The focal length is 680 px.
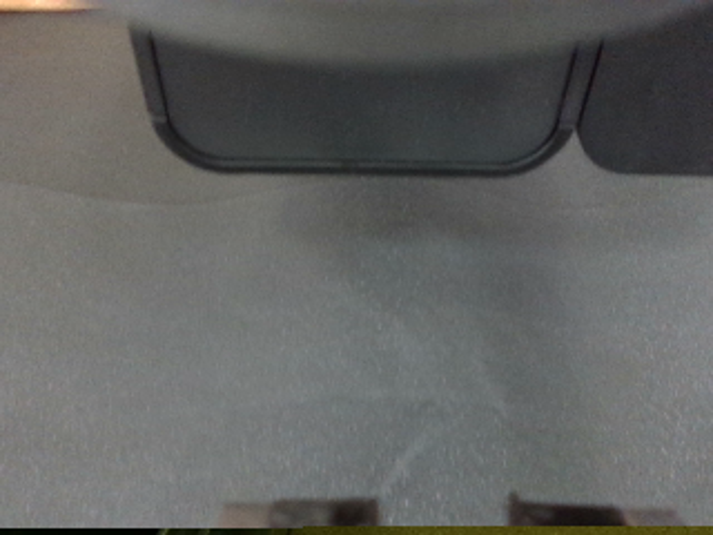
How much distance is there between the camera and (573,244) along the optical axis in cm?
33.5

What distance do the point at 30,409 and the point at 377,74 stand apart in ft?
0.62

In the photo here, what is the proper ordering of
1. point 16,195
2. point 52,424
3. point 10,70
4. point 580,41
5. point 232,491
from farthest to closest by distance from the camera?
point 10,70
point 16,195
point 52,424
point 232,491
point 580,41

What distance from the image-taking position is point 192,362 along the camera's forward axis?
0.28m

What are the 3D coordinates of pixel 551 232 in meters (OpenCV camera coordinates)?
(0.091, -0.017, 0.340)

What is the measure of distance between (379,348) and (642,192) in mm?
184

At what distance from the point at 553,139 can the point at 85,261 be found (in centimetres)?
22.5

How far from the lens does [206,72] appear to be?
0.604 ft

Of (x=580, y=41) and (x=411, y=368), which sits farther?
(x=411, y=368)

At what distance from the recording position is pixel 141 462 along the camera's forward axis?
0.25 meters

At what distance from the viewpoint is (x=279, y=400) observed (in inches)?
10.19

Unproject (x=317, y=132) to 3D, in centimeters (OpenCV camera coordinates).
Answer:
(-1.4, -3.9, 19.6)

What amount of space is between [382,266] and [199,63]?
0.486 feet

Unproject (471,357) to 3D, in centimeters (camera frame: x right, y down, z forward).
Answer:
(4.2, 3.7, 27.4)

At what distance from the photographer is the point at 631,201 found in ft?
1.18

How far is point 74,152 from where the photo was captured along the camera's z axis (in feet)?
1.24

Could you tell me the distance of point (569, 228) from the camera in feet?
1.12

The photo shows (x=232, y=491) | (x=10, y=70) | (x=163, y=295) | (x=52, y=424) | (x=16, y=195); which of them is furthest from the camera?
(x=10, y=70)

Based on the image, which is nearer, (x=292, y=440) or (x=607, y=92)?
(x=607, y=92)

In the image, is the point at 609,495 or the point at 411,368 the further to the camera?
the point at 411,368

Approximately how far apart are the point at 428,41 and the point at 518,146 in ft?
0.14

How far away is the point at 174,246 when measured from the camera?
329 mm

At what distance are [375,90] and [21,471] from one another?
184mm
